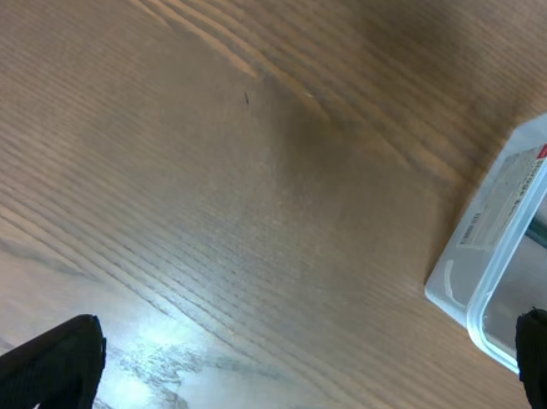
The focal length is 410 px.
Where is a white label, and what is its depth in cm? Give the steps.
Pixel: (491, 218)
Edges: (474, 247), (531, 148)
Size in the image = sqrt((531 - 474)**2 + (247 - 148)**2) = 114 px
Actual size ~ 7.6 cm
Distance = focal length * actual size / size in the image = 410 * 7.6 / 114 = 27.3 cm
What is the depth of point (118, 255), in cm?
28.4
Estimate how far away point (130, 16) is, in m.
0.297
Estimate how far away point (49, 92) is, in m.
0.285
